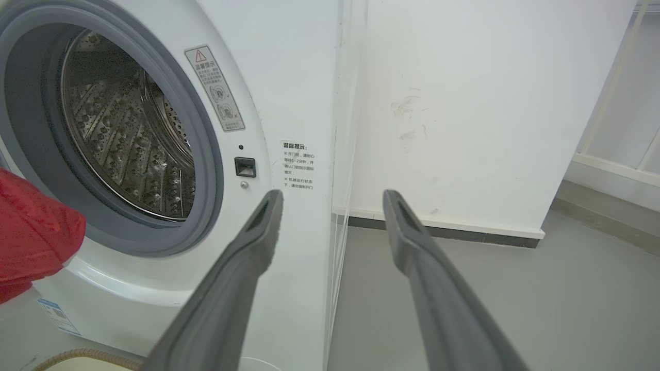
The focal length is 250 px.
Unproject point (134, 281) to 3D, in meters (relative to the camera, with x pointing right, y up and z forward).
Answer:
(-0.323, -0.165, 0.412)

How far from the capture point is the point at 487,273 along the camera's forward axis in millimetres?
780

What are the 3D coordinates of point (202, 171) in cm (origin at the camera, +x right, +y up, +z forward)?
(-14.3, 1.3, 28.7)

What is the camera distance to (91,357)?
39.5 centimetres

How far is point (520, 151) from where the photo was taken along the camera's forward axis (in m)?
0.77

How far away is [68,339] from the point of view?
543 mm

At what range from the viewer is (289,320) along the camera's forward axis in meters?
0.35

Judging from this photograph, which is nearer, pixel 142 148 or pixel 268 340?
pixel 268 340

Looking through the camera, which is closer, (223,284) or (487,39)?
(223,284)

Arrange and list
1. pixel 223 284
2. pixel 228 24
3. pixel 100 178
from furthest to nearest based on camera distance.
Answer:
pixel 100 178 → pixel 228 24 → pixel 223 284

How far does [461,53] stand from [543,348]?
766mm

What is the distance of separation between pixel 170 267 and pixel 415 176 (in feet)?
2.41

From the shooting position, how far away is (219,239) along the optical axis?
13.23 inches

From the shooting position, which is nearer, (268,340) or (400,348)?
(268,340)

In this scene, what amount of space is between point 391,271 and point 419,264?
77.2 cm

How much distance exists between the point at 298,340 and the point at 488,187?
764mm

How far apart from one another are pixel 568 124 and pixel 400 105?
0.49 meters

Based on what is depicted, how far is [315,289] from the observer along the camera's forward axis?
31.9 centimetres

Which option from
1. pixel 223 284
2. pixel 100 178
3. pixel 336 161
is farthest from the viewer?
pixel 100 178

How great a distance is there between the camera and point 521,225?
86.3cm

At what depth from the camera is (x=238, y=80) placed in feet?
0.77

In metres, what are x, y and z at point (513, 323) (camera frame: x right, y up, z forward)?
(0.471, -0.359, 0.625)

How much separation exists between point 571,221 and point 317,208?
130.6cm
